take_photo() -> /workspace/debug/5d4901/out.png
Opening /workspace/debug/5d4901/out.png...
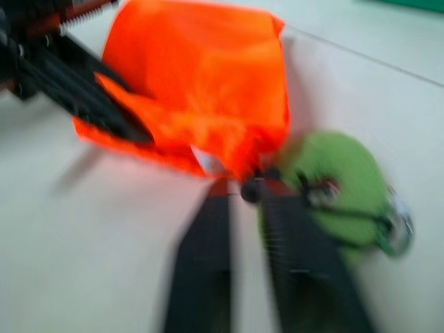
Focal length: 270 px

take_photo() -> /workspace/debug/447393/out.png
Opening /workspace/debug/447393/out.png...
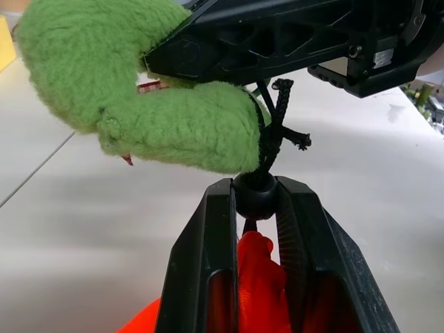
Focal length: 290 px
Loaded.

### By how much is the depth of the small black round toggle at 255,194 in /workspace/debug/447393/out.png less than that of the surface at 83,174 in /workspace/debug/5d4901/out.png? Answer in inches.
3.1 inches

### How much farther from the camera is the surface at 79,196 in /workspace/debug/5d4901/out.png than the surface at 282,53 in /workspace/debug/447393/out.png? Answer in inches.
2.9 inches

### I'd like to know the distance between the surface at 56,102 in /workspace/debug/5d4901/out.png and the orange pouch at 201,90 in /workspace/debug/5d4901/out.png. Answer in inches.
3.1 inches

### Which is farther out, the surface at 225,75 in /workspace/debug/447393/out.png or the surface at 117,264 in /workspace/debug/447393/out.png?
the surface at 117,264 in /workspace/debug/447393/out.png

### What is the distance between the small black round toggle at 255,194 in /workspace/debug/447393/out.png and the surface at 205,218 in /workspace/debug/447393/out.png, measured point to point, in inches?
0.9 inches

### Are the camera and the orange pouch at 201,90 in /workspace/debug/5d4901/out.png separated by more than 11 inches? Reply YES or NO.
NO

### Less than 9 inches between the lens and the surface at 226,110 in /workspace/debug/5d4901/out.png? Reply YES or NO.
YES

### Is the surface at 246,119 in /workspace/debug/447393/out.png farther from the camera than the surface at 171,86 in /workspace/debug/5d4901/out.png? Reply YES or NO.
NO

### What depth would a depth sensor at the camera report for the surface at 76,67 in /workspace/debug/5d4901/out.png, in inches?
5.7 inches

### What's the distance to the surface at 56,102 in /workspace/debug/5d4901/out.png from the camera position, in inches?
5.9 inches

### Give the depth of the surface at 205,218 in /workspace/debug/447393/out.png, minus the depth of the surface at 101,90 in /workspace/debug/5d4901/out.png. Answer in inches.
-2.4 inches

